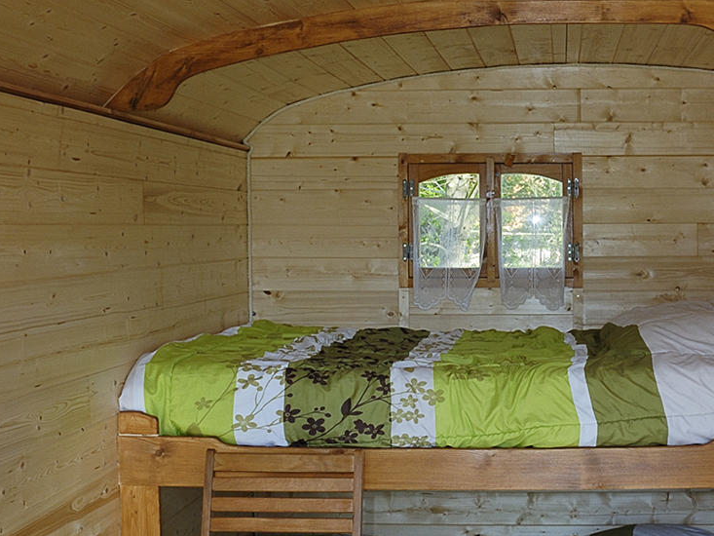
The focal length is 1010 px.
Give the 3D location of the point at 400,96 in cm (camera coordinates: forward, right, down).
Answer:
(537, 24, -91)

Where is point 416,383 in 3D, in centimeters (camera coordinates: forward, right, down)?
(368, 22, 42)

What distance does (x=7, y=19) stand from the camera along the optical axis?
2.90 meters

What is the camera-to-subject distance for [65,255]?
3.55m

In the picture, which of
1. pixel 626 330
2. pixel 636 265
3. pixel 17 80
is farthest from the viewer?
pixel 636 265

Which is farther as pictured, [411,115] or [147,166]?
[411,115]

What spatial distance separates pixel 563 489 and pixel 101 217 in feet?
6.28

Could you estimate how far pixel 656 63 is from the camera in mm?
5039

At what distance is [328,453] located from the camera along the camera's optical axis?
354 cm

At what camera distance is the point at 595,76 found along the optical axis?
16.9ft

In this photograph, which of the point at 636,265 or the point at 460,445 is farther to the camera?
the point at 636,265

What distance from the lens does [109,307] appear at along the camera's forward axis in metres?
3.86

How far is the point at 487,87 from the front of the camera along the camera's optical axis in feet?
17.2

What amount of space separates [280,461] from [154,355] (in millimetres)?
698

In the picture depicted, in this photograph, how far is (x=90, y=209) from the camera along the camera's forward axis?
3.72 m

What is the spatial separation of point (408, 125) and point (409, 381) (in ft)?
6.70

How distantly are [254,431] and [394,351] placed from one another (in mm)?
738

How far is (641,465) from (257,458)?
135cm

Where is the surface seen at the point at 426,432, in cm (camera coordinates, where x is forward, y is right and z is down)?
(363, 25, 58)

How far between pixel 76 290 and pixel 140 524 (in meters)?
0.91

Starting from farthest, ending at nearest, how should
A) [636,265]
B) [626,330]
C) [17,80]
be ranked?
1. [636,265]
2. [626,330]
3. [17,80]

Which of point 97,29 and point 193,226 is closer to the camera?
point 97,29

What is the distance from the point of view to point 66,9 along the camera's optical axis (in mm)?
3029
